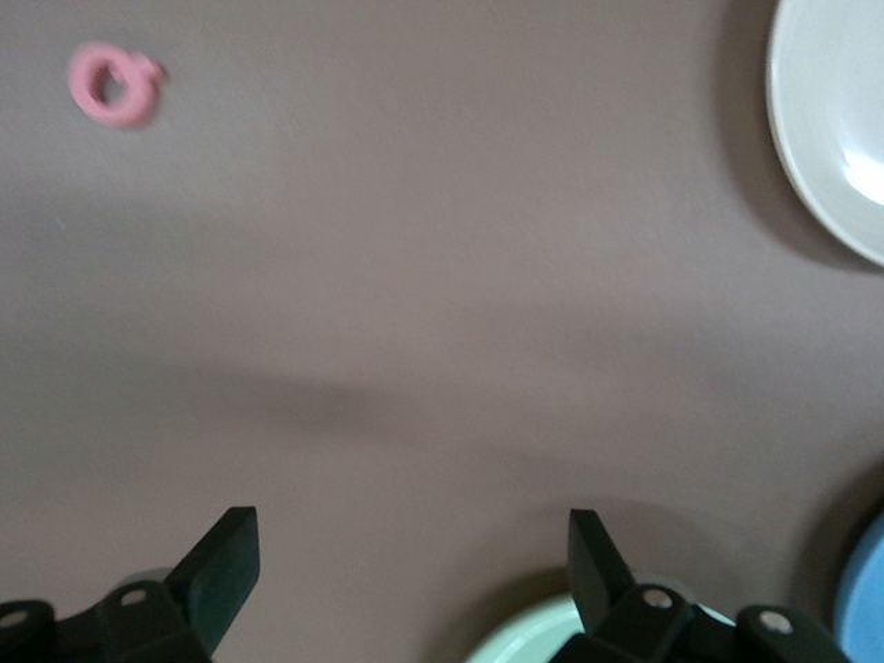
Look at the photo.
With respect to the fingers, the plate @ (826, 44) is located on the right.
Depth-wise, along the approach, the plate @ (826, 44) lies in front of the fingers by 9.5 cm.
